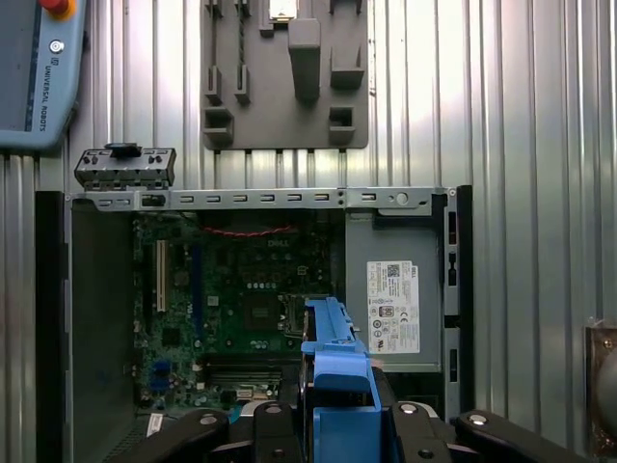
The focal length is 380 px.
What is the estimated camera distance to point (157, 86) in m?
0.490

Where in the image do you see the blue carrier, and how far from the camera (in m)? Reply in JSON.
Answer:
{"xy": [333, 370], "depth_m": 0.120}

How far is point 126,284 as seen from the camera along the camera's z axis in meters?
0.449

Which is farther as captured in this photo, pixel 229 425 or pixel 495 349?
pixel 495 349

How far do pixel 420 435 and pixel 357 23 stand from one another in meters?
0.501

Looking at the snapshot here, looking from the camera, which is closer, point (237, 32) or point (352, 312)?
point (352, 312)

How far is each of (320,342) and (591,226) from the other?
18.98 inches

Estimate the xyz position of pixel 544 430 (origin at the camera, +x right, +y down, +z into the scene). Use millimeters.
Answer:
(297, 245, 475)

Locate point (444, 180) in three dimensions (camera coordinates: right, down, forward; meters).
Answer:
(0.172, -0.070, 0.480)

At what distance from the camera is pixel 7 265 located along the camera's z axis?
0.492m

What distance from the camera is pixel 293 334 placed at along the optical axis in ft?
1.509

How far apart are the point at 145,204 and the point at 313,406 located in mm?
247

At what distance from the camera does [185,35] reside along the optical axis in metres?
0.490

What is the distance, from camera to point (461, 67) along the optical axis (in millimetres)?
482

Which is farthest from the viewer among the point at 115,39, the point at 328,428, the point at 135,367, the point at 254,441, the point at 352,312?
the point at 115,39

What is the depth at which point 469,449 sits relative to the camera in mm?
102

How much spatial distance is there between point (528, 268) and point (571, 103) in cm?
21.6

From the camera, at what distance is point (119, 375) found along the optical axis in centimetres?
43.4
